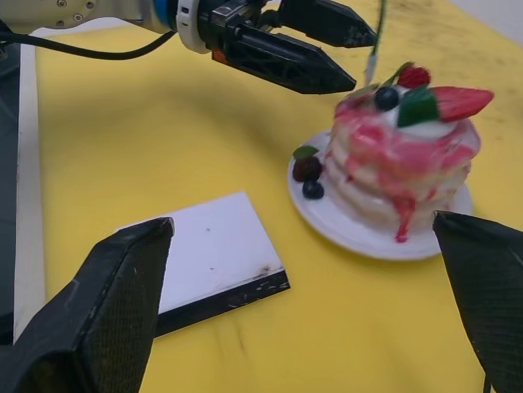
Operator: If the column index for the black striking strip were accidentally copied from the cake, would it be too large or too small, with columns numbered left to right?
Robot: too large
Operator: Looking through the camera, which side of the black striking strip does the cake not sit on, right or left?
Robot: left
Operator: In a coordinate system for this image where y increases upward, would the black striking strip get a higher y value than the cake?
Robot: no
